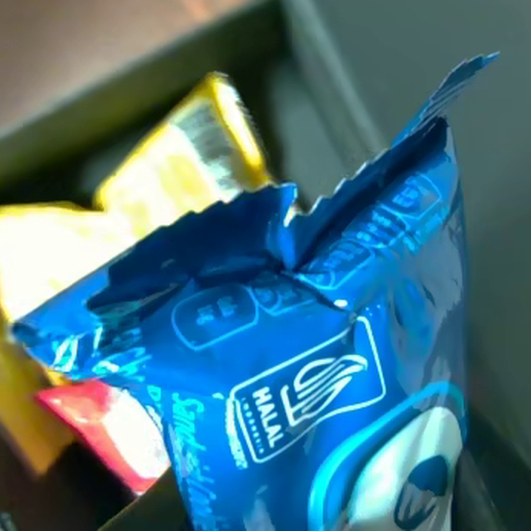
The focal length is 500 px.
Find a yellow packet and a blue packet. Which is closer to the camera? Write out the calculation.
Yellow packet: pixel (196, 162), depth ≈ 20.5 cm
Blue packet: pixel (271, 319), depth ≈ 5.4 cm
Comparison: 5.4 < 20.5
Answer: blue packet
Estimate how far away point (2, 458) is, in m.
0.191
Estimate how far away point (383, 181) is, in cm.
6.6
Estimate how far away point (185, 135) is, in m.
0.207
